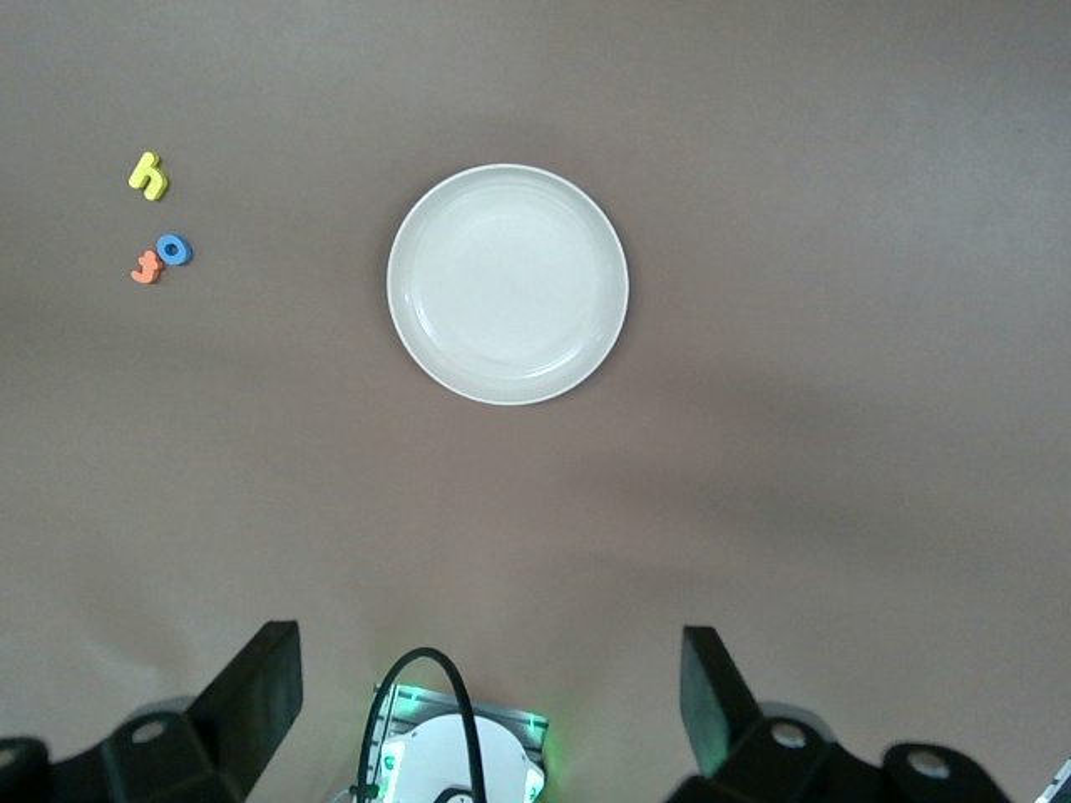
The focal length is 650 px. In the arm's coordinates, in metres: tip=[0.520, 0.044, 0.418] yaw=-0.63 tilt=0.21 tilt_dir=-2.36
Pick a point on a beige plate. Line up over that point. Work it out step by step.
Beige plate: at (507, 286)
Where the gripper would land: (537, 320)
Error right in the picture ≈ -0.025 m
Error up in the picture ≈ 0.029 m
Picture right, in the arm's axes = (cos(yaw), sin(yaw)) = (cos(-0.63), sin(-0.63)) = (0.808, -0.589)
Picture up, in the arm's axes = (-sin(yaw), cos(yaw)) = (0.589, 0.808)
Move = error right * picture right + error up * picture up = -0.025 * (0.808, -0.589) + 0.029 * (0.589, 0.808) = (-0.003, 0.038) m
Target = tip + move = (0.520, 0.044) + (-0.003, 0.038) = (0.517, 0.082) m
Distance to move = sqrt((-0.003)^2 + 0.038^2) = 0.038 m
Lined up before moving (within 0.02 m)? 0.038 >= 0.02, so no
